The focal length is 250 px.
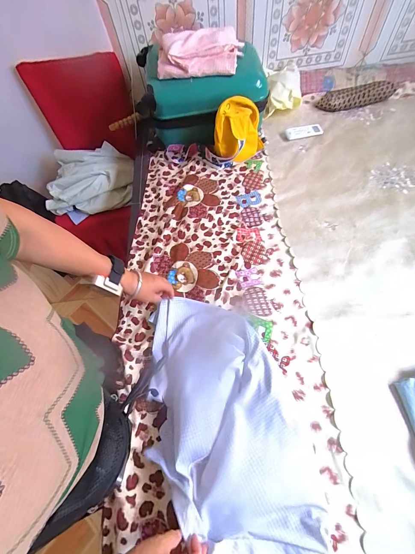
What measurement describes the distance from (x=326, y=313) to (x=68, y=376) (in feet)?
1.795

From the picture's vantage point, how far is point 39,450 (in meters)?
0.210

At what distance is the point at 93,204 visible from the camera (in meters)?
1.052

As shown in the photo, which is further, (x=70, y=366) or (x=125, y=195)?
(x=125, y=195)

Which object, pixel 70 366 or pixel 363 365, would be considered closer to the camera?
pixel 70 366

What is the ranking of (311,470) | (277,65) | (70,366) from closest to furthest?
(70,366)
(311,470)
(277,65)

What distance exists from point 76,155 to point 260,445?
1276 mm

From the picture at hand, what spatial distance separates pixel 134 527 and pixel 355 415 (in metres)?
0.465

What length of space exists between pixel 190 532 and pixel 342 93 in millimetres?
1327

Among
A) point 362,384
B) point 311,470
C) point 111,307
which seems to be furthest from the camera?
point 111,307

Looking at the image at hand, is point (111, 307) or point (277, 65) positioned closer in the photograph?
point (277, 65)

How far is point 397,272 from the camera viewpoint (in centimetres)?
63.1

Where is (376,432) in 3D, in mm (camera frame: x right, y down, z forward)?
(327, 301, 479)

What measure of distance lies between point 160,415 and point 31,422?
0.384m

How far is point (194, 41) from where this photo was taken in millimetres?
740

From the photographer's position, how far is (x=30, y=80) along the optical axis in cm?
100.7

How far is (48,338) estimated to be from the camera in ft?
0.800

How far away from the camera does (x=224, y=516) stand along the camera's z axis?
1.358ft

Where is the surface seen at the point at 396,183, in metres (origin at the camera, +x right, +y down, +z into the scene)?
(0.598, -0.294, 0.782)

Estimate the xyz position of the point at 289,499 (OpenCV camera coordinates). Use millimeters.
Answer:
(142, 386, 430)

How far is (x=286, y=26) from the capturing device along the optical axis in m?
0.955

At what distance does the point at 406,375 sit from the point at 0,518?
65.8cm

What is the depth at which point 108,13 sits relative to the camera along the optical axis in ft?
2.730
